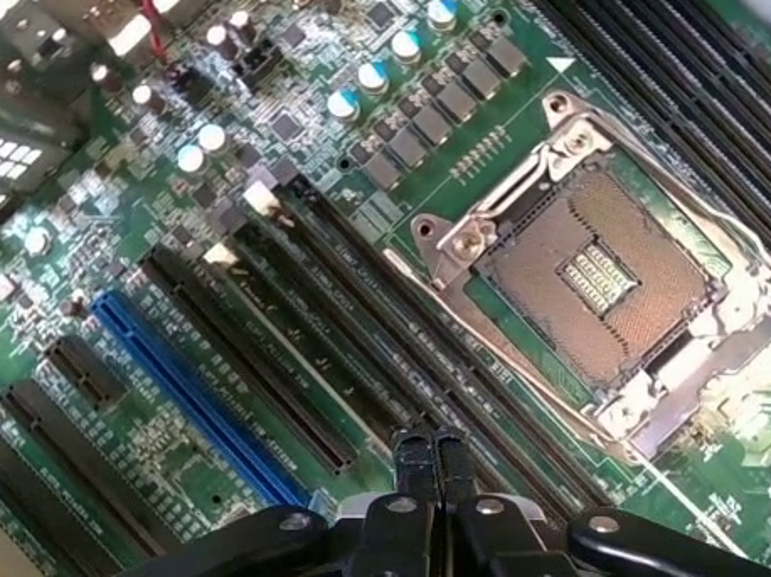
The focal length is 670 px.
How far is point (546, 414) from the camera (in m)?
0.202
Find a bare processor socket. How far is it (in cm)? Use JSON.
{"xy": [593, 269], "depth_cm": 20.2}
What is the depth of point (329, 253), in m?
0.202
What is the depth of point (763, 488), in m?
0.200
